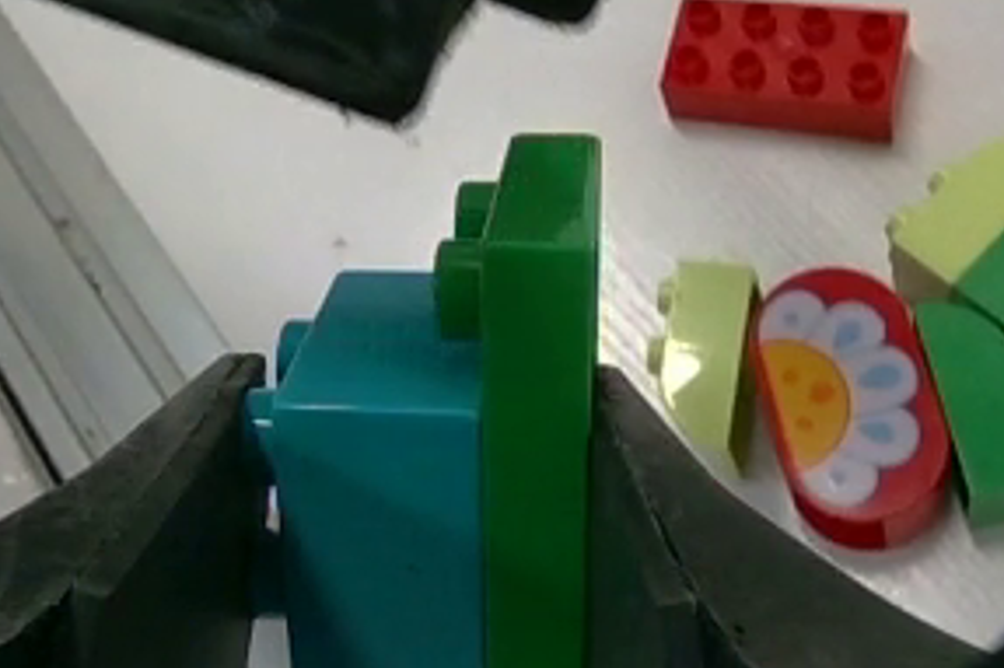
Q1. I'm curious how wide the red lego at <746, 61> is. Use cm. Reply in plain English.
A1. Around 3.4 cm, I'd say.

Q2. What's the distance from my viewpoint to the red lego at <746, 61>? Use cm. Reply in plain English.
A2. About 37.8 cm from the camera.

Q3. Length of the red lego at <746, 61> (longest side)? Use cm. Reply in plain English.
A3. Best guess, 6.3 cm.

